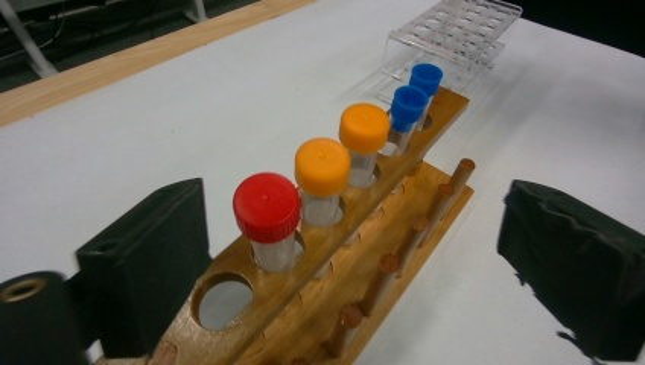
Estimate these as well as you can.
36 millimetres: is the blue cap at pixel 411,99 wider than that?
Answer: nope
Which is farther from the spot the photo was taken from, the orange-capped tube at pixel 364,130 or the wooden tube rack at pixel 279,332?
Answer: the wooden tube rack
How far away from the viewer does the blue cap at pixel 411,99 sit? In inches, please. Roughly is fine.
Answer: around 6 inches
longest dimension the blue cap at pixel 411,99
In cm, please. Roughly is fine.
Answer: around 2 centimetres
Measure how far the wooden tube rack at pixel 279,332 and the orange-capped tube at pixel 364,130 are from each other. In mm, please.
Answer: around 124 millimetres
